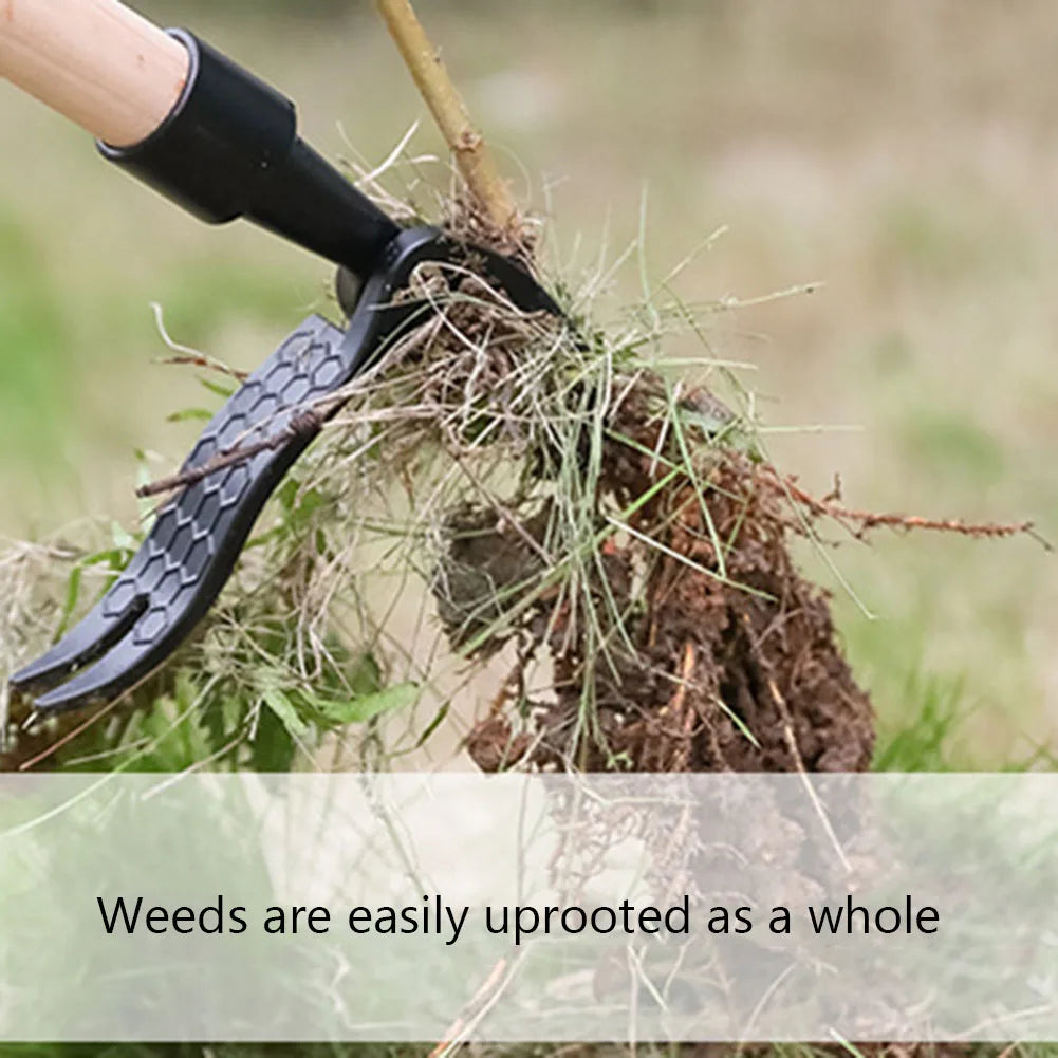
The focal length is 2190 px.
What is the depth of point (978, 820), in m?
0.583
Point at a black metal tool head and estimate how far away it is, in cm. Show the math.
Location: (242, 481)
Endpoints: (39, 710), (449, 240)
Span in pixels = √((449 - 39)² + (710 - 240)²) = 624 px
Physical span ≈ 14.0 cm
Depth = focal length × physical span / span in pixels = 2190 × 14.0 / 624 = 49.1 cm
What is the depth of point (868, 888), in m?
0.527
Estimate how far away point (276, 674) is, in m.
0.511
